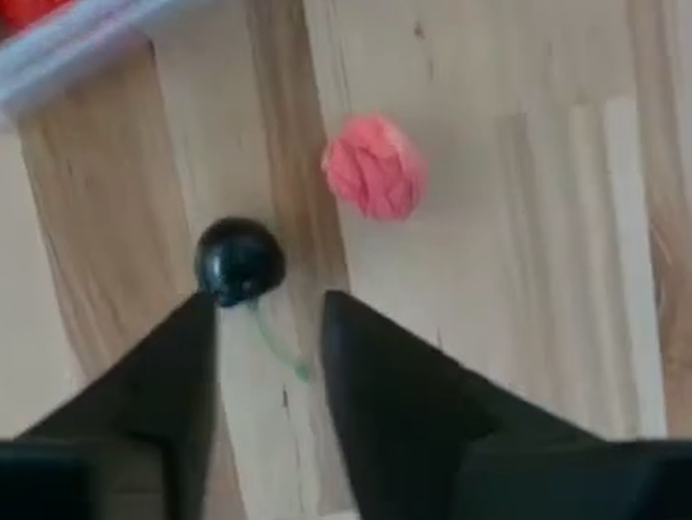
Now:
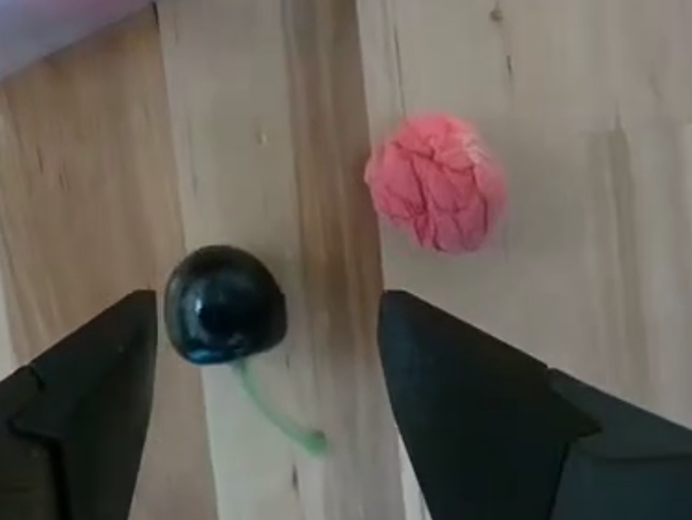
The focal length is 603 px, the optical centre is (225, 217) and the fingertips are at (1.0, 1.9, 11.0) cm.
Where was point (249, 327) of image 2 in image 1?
[256, 276]
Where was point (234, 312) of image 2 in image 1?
[245, 267]
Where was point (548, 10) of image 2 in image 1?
[458, 23]
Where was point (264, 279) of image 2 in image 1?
[266, 239]
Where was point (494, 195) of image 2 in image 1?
[415, 178]
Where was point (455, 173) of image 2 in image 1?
[385, 162]
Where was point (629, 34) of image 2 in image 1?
[523, 38]
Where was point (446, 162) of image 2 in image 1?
[378, 154]
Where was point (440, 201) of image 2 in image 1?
[376, 184]
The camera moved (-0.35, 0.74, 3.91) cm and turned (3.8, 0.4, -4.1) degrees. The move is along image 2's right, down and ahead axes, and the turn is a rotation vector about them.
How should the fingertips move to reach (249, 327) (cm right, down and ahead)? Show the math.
In image 1: (256, 276)
Lens distortion: small
Without the rotation = (256, 276) rotated by (-3.8, -0.4, 4.1) degrees = (246, 319)
Disparity in y = 319 - 327 = -8 px, too small to triangulate
Estimated depth: about 12.5 cm
Right of the camera = (x - centre x) * depth / focal length = (249 - 225) * 12.5 / 603 = 0.5 cm
Down from the camera = (y - centre y) * depth / focal length = (327 - 217) * 12.5 / 603 = 2.3 cm
Offset = (right, down, depth) - fingertips = (0.5, 2.3, 12.5) - (1.0, 1.9, 11.0) = (-0.5, 0.4, 1.5) cm
Between the fingers? maybe
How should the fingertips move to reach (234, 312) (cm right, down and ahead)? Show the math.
In image 1: (245, 267)
Lens distortion: small
Without the rotation = (245, 267) rotated by (-3.8, -0.4, 4.1) degrees = (236, 309)
Disparity in y = 309 - 312 = -3 px, too small to triangulate
Estimated depth: about 12.3 cm
Right of the camera = (x - centre x) * depth / focal length = (234 - 225) * 12.3 / 603 = 0.2 cm
Down from the camera = (y - centre y) * depth / focal length = (312 - 217) * 12.3 / 603 = 1.9 cm
Offset = (right, down, depth) - fingertips = (0.2, 1.9, 12.3) - (1.0, 1.9, 11.0) = (-0.8, 0.0, 1.3) cm
Between the fingers? maybe
